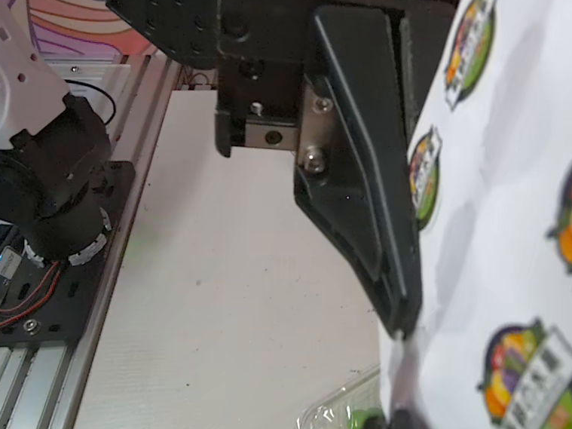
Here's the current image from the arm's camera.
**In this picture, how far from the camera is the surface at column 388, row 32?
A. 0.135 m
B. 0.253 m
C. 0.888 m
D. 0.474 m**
A

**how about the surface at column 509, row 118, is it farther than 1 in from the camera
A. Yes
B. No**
A

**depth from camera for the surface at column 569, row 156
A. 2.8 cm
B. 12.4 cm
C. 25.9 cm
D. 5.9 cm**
D

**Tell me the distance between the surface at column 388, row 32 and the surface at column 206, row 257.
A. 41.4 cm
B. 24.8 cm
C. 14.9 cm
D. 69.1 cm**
A

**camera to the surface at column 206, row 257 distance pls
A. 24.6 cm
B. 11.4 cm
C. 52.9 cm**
C

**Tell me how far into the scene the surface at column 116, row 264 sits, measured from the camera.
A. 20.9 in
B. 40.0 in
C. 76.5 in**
A

